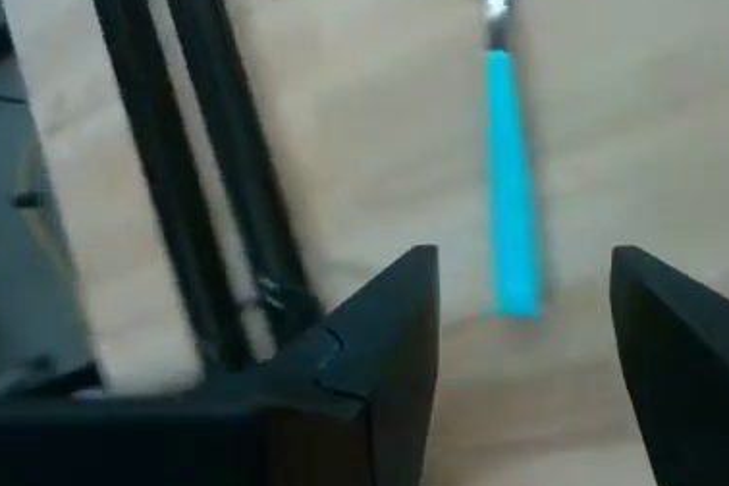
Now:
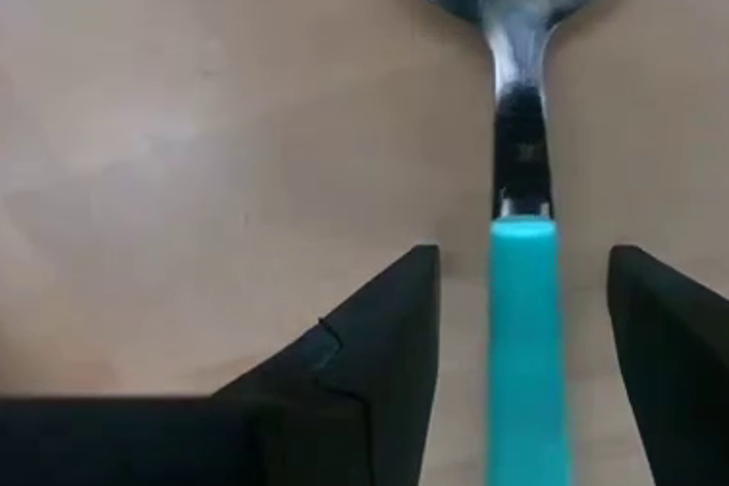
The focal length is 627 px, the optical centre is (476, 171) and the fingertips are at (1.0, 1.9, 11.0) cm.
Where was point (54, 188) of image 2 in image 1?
[336, 90]
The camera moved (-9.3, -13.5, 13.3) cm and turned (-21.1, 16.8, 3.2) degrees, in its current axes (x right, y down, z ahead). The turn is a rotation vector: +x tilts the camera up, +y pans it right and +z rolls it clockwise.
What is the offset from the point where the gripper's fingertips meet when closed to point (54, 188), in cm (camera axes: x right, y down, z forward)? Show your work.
Same point in image 1: (336, 90)
Lens distortion: small
With the camera's turn undone = (336, 90) rotated by (21.1, -16.8, -3.2) degrees = (71, -184)
Disparity in y = -184 - 188 = -372 px
Pixels from centre = -184 - 171 = -355 px
Depth = (focal length · move down - pixels from centre · move ahead) / disparity = (627 · (-13.5) - (-355) · 13.3) / (-372) = (-8464.5 - (-4721.5)) / (-372) = -3743 / (-372) = 10.1 cm
Right of the camera = (x - centre x) · depth / focal length = (54 - 476) · 10.1 / 627 = -6.8 cm
Down from the camera = (y - centre y) · depth / focal length = (188 - 171) · 10.1 / 627 = 0.3 cm
From the fingertips = (right, down, depth) - fingertips = (-6.8, 0.3, 10.1) - (1.0, 1.9, 11.0) = (-7.8, -1.6, -0.9) cm
Between the fingers? no
